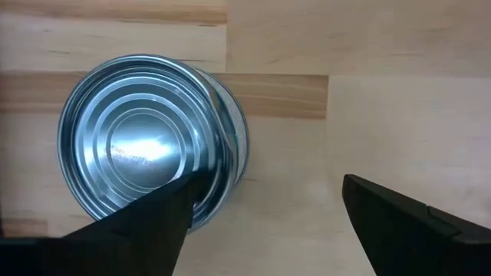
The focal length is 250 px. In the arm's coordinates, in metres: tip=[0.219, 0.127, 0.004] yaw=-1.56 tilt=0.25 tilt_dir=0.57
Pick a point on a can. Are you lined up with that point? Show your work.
Can: pixel (152, 126)
Spot straight below the gripper: (272, 171)
Gap right in the image ≈ -0.049 m
Gap up in the image ≈ 0.027 m
Image right, in the arm's axes = (cos(yaw), sin(yaw)) = (cos(-1.56), sin(-1.56)) = (0.011, -1.000)
Image up, in the arm's axes = (-sin(yaw), cos(yaw)) = (1.000, 0.011)
Move = gap right * image right + gap up * image up = -0.049 * (0.011, -1.000) + 0.027 * (1.000, 0.011) = (0.026, 0.049) m
New position = tip + move = (0.219, 0.127) + (0.026, 0.049) = (0.245, 0.176) m
Distance to move = sqrt(0.026^2 + 0.049^2) = 0.055 m
Lined up (within 0.02 m)? 0.055 >= 0.02, so no
